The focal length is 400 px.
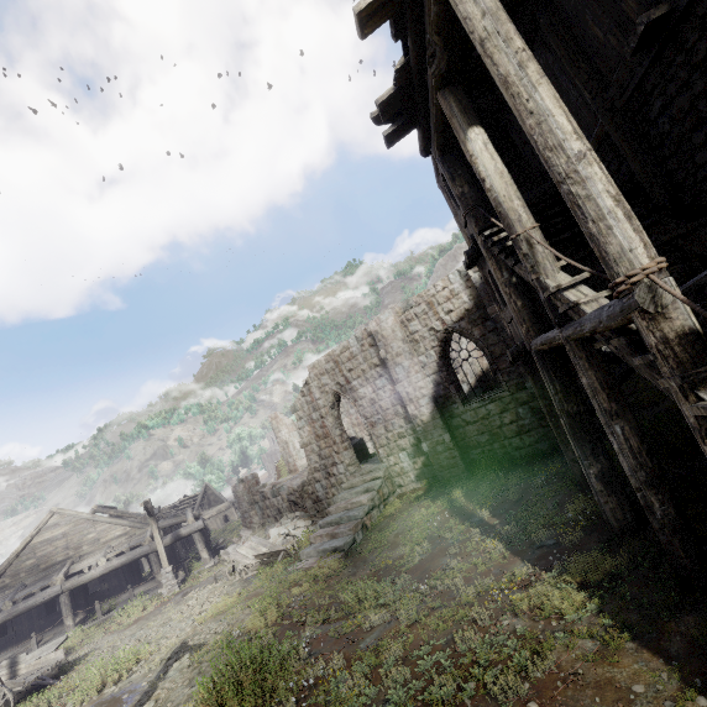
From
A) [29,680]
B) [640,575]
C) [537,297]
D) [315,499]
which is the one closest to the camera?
[640,575]

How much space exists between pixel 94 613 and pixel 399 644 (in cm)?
2354

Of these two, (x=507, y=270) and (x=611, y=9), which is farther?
(x=507, y=270)

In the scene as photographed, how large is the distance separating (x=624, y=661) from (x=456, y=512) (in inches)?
350

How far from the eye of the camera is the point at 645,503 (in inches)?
225

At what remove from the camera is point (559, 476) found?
12.0 meters

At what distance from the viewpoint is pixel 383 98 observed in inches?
293

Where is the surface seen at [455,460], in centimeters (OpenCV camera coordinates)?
(407, 423, 1590)

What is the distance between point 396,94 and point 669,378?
270 inches

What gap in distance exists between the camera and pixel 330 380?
19810mm

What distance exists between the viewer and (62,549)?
2319 cm

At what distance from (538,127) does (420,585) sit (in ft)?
34.2

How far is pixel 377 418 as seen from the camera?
60.3ft

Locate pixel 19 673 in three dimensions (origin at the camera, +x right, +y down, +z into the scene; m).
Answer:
(-11.92, 11.37, 14.53)

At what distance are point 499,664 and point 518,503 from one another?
681cm

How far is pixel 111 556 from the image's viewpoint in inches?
869

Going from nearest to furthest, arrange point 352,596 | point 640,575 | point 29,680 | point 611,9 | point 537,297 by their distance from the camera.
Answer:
1. point 611,9
2. point 640,575
3. point 537,297
4. point 352,596
5. point 29,680

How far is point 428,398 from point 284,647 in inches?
400

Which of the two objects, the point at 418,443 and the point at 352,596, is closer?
the point at 352,596

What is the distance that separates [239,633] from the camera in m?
11.1

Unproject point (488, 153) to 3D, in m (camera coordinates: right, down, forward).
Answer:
(2.26, -3.34, 6.48)

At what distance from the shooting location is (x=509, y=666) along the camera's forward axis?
5406 mm

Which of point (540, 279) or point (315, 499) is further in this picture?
point (315, 499)
